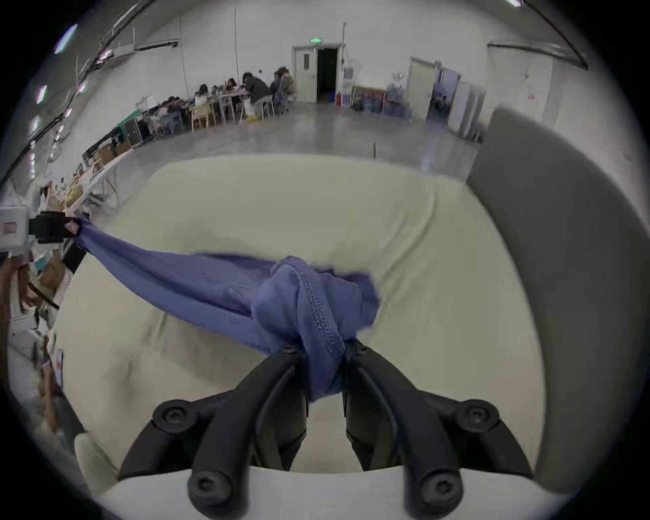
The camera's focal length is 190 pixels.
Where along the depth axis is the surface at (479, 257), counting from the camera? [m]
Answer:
0.493m.
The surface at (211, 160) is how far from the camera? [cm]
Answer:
89.6cm.
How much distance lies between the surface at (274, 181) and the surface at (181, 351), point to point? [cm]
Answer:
65.3cm.
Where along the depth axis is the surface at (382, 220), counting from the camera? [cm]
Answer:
57.2cm.
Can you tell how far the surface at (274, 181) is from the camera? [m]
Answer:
0.705m.
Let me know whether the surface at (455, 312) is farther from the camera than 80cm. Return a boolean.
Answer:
False
